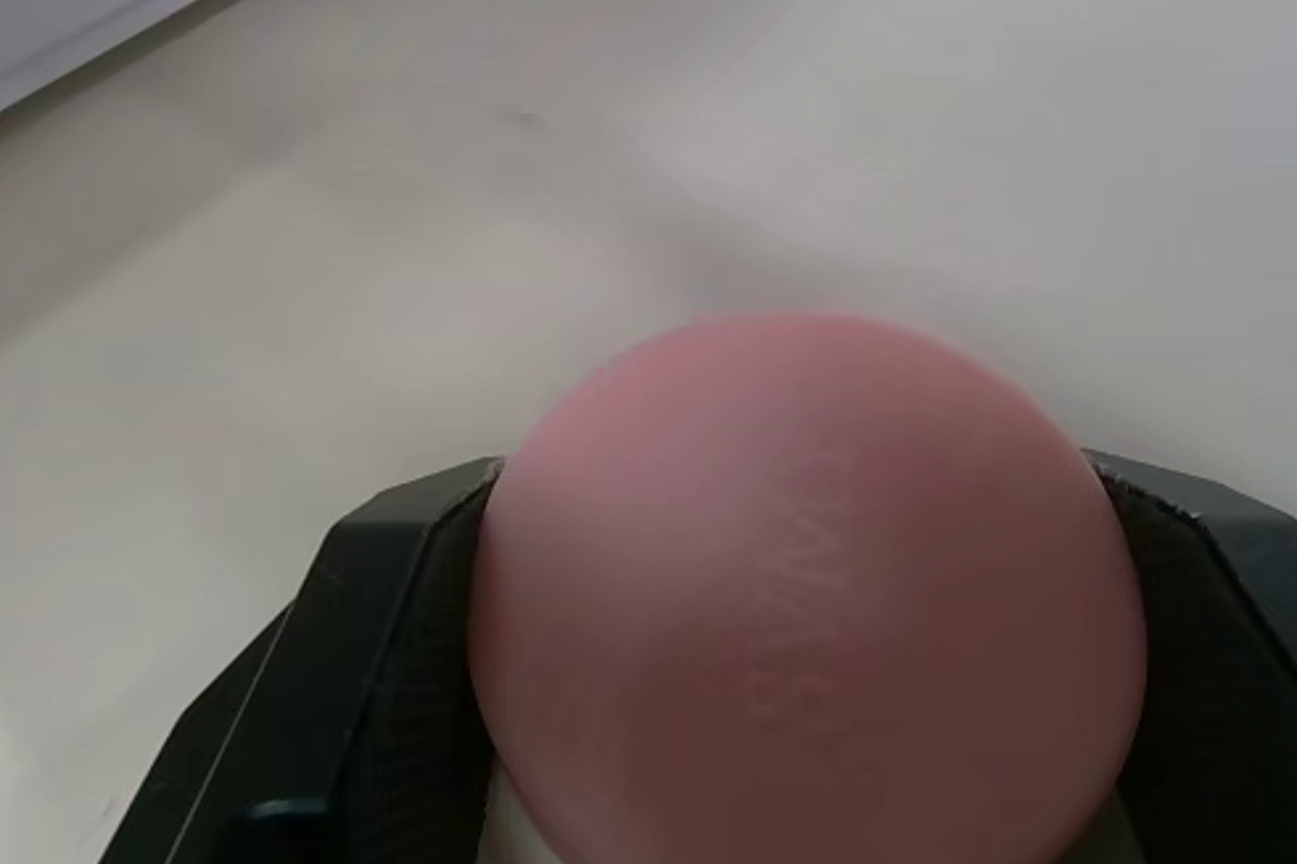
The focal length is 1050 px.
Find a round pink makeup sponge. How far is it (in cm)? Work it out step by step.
Position in the image: (809, 653)
Edges: (471, 642), (1142, 642)
Span in the image = 1142 − 471 = 671 px
Real span ≈ 5.0 cm
Depth = focal length × real span ÷ span in the image = 1050 × 5.0 ÷ 671 = 7.8 cm
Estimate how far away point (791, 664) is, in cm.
7.3
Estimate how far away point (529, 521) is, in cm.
8.2
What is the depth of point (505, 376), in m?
0.124
